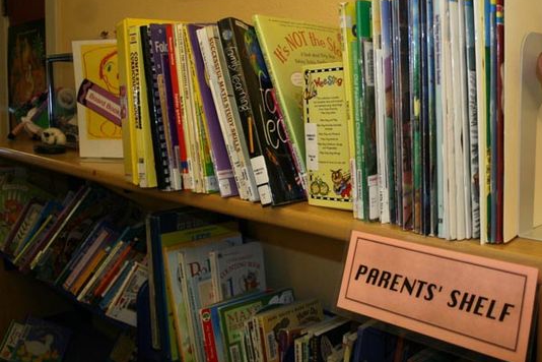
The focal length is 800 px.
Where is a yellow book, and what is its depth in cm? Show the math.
Location: (349, 63)
Endpoints: (347, 2), (355, 214)
Span in pixels = sqrt((355 - 347)^2 + (214 - 2)^2) = 212 px
Actual span ≈ 26.4 cm
Depth = focal length * actual span / span in pixels = 800 * 26.4 / 212 = 99.6 cm
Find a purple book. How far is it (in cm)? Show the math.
Location: (213, 122)
Endpoints: (189, 24), (229, 195)
Span in pixels = sqrt((229 - 189)^2 + (195 - 24)^2) = 176 px
Actual span ≈ 25.5 cm
Depth = focal length * actual span / span in pixels = 800 * 25.5 / 176 = 115.9 cm
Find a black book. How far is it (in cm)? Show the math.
Location: (259, 116)
Endpoints: (232, 18), (285, 201)
Span in pixels = sqrt((285 - 232)^2 + (201 - 18)^2) = 191 px
Actual span ≈ 26.4 cm
Depth = focal length * actual span / span in pixels = 800 * 26.4 / 191 = 110.6 cm
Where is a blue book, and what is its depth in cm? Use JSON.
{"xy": [490, 83], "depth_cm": 86.7}
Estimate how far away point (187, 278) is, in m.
1.359
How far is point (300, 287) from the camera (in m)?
1.510
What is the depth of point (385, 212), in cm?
96.3
